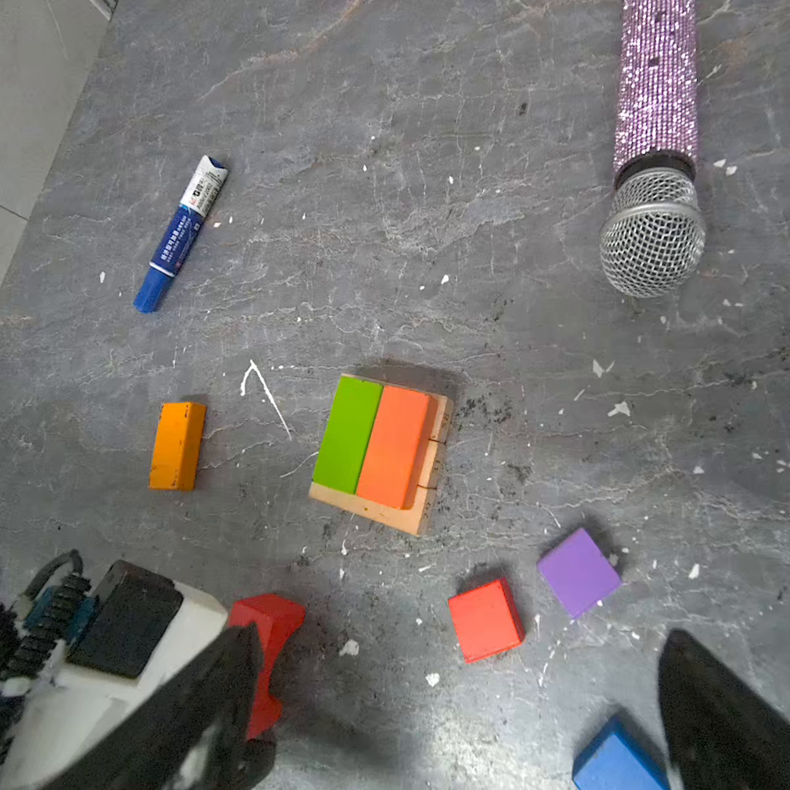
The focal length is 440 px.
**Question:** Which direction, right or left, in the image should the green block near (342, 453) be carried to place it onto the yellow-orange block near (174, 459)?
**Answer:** left

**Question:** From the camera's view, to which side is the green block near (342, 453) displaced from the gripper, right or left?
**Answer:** left

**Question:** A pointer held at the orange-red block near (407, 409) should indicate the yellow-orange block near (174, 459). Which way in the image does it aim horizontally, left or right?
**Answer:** left

